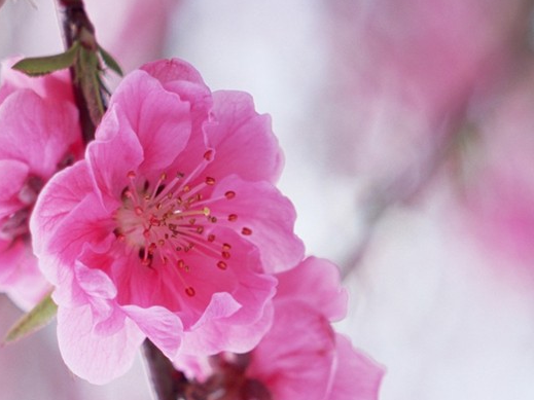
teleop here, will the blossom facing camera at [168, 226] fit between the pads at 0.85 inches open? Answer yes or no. No.
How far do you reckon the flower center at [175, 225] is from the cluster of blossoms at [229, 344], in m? 0.021 metres.
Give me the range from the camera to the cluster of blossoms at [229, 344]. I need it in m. 0.169 metres.
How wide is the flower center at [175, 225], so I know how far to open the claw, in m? 0.017 metres.
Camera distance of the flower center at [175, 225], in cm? 17.9 centimetres.
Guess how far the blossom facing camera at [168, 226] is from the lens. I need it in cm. 17.9 centimetres.
